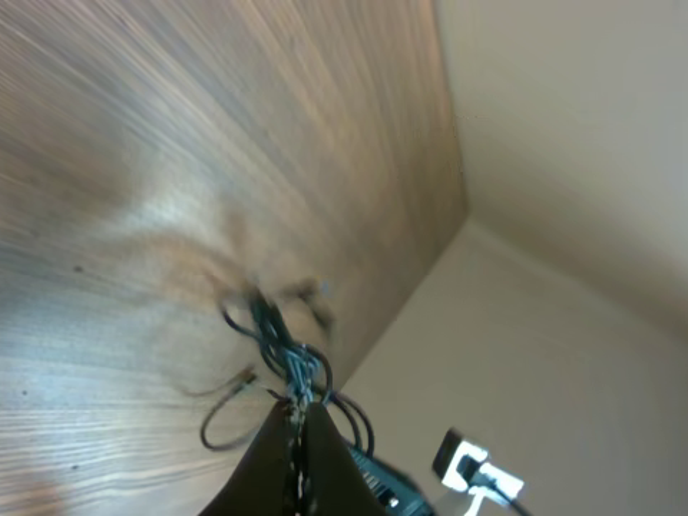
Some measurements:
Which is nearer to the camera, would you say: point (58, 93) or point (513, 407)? Point (58, 93)
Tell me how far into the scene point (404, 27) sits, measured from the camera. 45.8 cm
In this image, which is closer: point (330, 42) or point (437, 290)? Point (330, 42)
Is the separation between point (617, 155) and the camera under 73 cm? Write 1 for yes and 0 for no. 1
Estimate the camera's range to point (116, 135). 28.1 cm
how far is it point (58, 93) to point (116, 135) 4.4 cm
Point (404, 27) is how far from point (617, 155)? 27.3 cm
